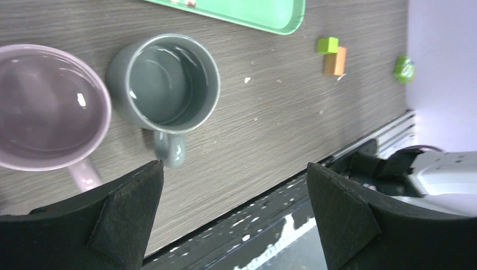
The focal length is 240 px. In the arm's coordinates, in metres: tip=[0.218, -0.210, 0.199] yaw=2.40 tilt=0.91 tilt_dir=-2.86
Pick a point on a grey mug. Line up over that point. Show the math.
Grey mug: at (169, 78)
Where the gripper would land: (174, 142)
Offset right in the picture ≈ 0.021 m (as if seen from straight overhead; perspective puts the point's pixel left of the landing spot)
Offset up in the picture ≈ 0.068 m
Picture right, in the arm's axes = (cos(yaw), sin(yaw)) = (cos(2.40), sin(2.40)) = (-0.737, 0.675)
Picture up, in the arm's axes = (-sin(yaw), cos(yaw)) = (-0.675, -0.737)
Move = offset right * picture right + offset up * picture up = 0.021 * (-0.737, 0.675) + 0.068 * (-0.675, -0.737) = (-0.061, -0.036) m
New position = tip + move = (0.218, -0.210) + (-0.061, -0.036) = (0.157, -0.246) m
Length of the move = sqrt((-0.061)^2 + (-0.036)^2) = 0.071 m
Already lined up (within 0.02 m)? 0.071 >= 0.02, so no
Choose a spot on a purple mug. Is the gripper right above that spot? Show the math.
Purple mug: at (48, 106)
Where the gripper would land: (174, 142)
Offset right in the picture ≈ -0.102 m
Offset up in the picture ≈ 0.036 m
Picture right, in the arm's axes = (cos(yaw), sin(yaw)) = (cos(2.40), sin(2.40)) = (-0.737, 0.675)
Picture up, in the arm's axes = (-sin(yaw), cos(yaw)) = (-0.675, -0.737)
Move = offset right * picture right + offset up * picture up = -0.102 * (-0.737, 0.675) + 0.036 * (-0.675, -0.737) = (0.051, -0.095) m
New position = tip + move = (0.218, -0.210) + (0.051, -0.095) = (0.269, -0.305) m
Length of the move = sqrt(0.051^2 + (-0.095)^2) = 0.108 m
Lined up (within 0.02 m)? 0.108 >= 0.02, so no
